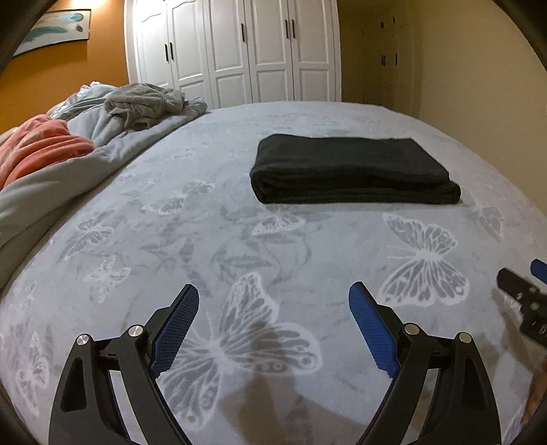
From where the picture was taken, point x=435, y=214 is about 0.222m away.
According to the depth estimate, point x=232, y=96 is 1.809m from the camera.
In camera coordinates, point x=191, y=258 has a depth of 0.197m.
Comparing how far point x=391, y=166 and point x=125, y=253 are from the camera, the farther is point x=391, y=166.
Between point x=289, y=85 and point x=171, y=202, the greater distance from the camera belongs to point x=289, y=85.
